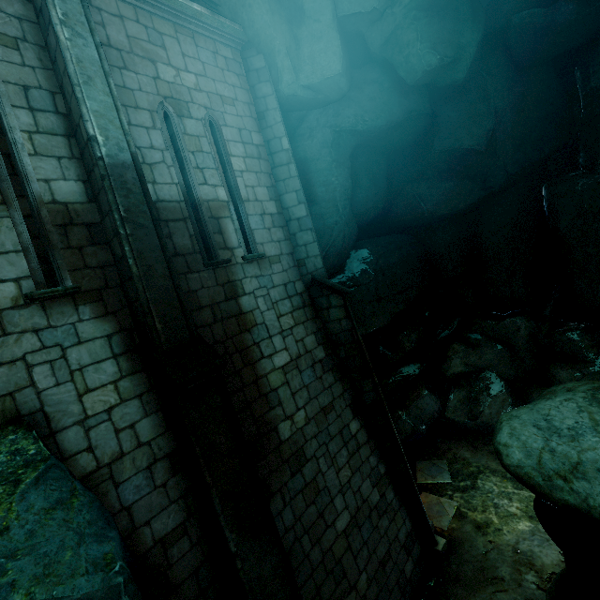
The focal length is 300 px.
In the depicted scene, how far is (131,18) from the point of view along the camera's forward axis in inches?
213

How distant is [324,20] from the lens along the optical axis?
6816mm

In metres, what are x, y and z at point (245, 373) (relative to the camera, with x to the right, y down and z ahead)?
(-1.05, 1.40, 5.73)

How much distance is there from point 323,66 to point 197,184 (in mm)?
4260

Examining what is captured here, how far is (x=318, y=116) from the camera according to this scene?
7992 mm

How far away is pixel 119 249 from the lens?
4312 mm

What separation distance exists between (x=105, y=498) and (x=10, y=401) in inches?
66.3

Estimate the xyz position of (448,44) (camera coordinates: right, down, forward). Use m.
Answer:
(3.53, -6.06, 7.12)

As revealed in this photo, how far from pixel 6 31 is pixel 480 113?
11.8 metres

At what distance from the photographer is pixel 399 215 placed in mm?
12719

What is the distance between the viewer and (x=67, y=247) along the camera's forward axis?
4242 mm

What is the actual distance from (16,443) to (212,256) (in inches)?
150

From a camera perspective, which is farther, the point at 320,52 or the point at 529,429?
the point at 320,52

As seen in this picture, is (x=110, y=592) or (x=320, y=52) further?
(x=320, y=52)

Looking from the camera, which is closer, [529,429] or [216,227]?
[529,429]

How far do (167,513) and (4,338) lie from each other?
3.17 metres

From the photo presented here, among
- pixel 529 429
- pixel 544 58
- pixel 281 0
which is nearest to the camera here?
pixel 529 429

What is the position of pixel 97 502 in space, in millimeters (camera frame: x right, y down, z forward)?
(-2040, 2050, 3029)

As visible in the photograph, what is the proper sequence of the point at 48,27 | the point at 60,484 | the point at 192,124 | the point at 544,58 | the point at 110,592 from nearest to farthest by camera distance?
the point at 110,592, the point at 60,484, the point at 48,27, the point at 192,124, the point at 544,58

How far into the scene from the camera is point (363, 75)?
824 centimetres

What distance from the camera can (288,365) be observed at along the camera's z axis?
6.46 meters

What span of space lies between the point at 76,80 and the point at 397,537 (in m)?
10.8

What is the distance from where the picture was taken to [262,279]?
6574 mm
